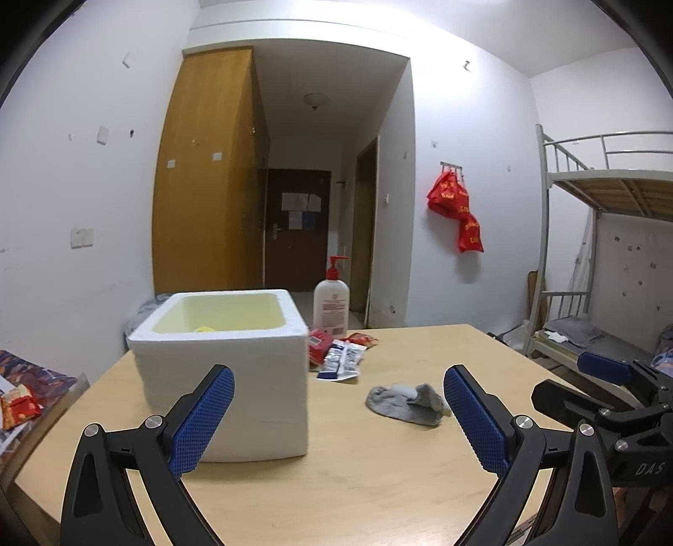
Input: How far away from the viewer does point 443,314 sit (feet)? Tell me briefly.
Output: About 6.2 feet.
Input: depth from camera for point 533,243
In feet, please. Tell me briefly.
Output: Around 6.4 feet.
Input: Say how far point 511,195 is from point 380,226. In feet, please. Tell me briefly.
Output: Just about 4.2 feet.
Input: Depth to point 404,286, please. In feet, please. Tell me briefly.
Output: 6.1 feet.
Input: Compare point 376,77 with point 155,154: which one is closer to the camera? Tell me briefly.
Output: Going with point 155,154.
